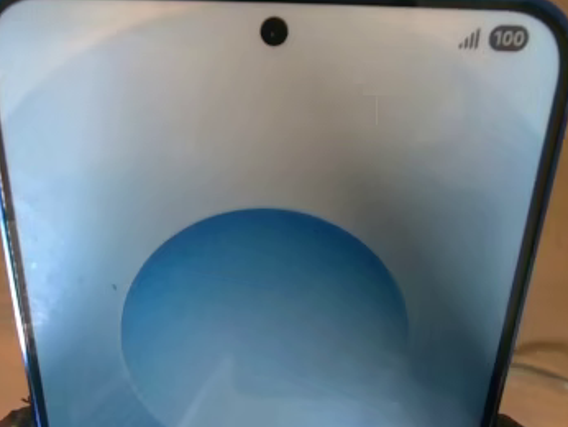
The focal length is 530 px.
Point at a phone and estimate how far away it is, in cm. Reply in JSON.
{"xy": [276, 145], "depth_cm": 6.8}
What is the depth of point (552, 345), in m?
0.366
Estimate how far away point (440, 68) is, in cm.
6.4
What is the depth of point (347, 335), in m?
0.079
